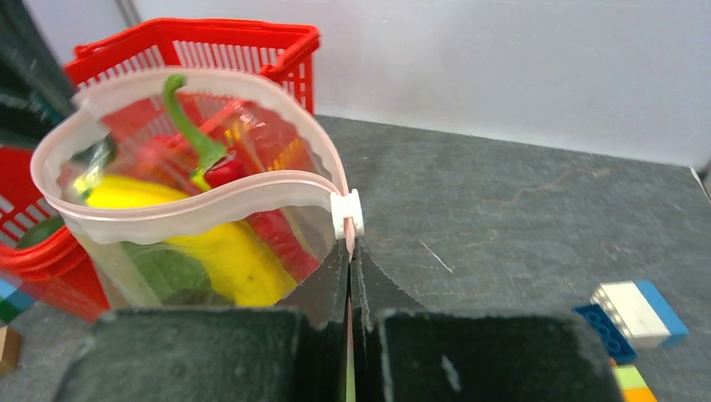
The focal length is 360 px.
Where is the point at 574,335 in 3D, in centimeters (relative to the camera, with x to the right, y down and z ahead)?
(2.0, 1.2, 3.2)

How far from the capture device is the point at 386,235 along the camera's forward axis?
0.538m

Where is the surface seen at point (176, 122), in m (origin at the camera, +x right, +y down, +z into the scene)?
(-0.093, -0.042, 0.190)

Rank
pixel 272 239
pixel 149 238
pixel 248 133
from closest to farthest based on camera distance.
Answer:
pixel 149 238
pixel 272 239
pixel 248 133

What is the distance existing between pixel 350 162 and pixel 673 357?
0.513 m

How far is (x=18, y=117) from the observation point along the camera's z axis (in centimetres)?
16.8

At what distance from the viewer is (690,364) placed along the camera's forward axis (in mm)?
382

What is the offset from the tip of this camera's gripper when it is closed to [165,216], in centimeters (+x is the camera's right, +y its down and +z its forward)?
(-7.1, -1.1, -1.1)

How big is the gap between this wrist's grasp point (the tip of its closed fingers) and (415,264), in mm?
365

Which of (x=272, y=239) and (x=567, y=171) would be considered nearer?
(x=272, y=239)

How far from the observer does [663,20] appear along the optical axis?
0.515m

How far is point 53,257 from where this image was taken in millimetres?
238

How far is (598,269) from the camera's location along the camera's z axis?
473mm

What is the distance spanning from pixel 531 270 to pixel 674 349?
0.522 feet

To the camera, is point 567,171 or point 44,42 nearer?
point 44,42

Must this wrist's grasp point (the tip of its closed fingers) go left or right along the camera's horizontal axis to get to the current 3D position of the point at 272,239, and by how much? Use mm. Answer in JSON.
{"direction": "left", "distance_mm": 35}

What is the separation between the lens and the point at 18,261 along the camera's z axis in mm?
229

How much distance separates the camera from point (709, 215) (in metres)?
0.526

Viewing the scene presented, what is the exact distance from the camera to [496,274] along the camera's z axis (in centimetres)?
47.7

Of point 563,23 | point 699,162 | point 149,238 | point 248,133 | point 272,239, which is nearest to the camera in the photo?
point 149,238

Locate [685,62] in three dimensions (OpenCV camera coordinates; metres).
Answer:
(0.494, -0.209, 0.537)

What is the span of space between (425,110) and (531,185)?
0.260 m

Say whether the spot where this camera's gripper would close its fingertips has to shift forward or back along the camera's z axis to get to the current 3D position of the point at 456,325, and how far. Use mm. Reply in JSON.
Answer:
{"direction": "back", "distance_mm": 117}

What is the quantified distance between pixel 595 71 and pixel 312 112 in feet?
1.528

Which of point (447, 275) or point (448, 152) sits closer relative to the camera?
point (447, 275)

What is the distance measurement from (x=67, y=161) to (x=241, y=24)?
0.458m

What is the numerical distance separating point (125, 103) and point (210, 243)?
9.5 cm
